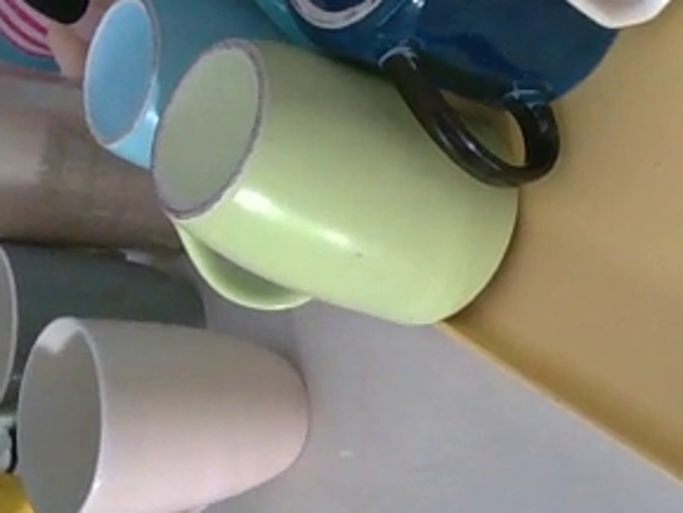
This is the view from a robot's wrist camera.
Operator: camera to the point at x=665, y=247 distance pls
Say it as you would aloud.
Robot: two hundred seventy-eight millimetres
Operator: What's the distance to the point at x=166, y=95 from the camera position? Say it as you would aloud.
Robot: three hundred twenty-nine millimetres
Operator: what is distance of the point at x=310, y=284 to the camera
Say it as you would aloud.
Robot: three hundred six millimetres
